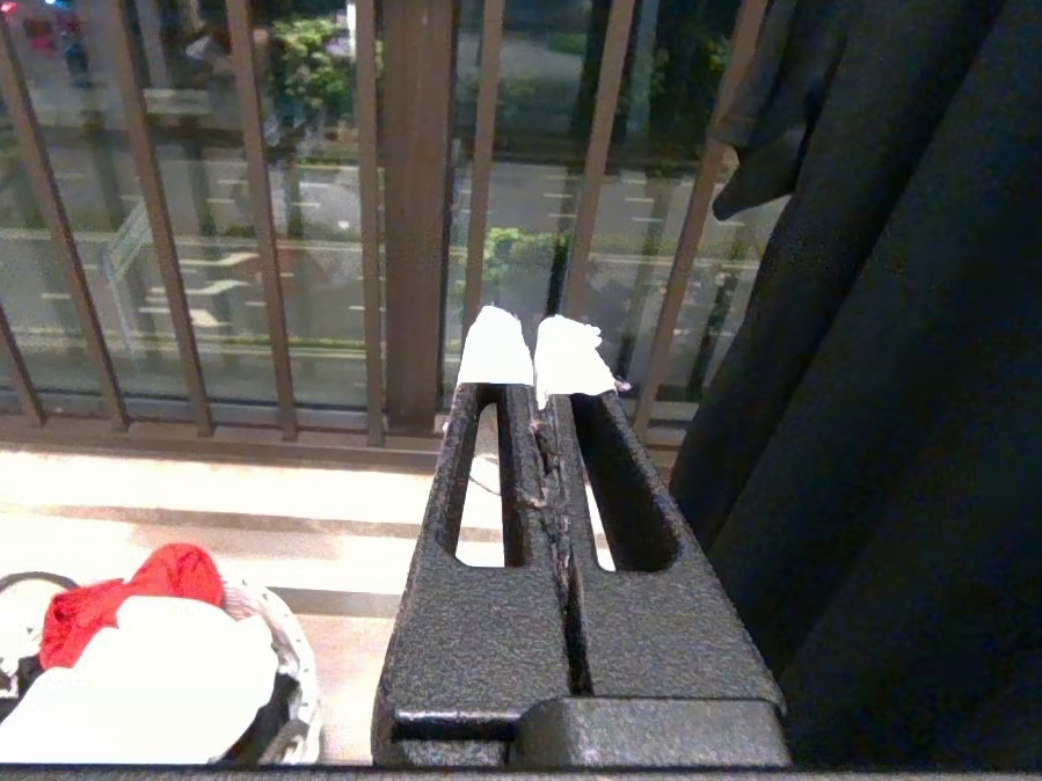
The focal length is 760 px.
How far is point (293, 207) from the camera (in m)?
0.909
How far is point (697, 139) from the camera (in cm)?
82.8
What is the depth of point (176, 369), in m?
1.089
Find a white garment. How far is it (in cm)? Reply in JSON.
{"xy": [155, 701], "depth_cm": 72.1}
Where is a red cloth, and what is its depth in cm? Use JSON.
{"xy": [176, 574], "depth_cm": 88.6}
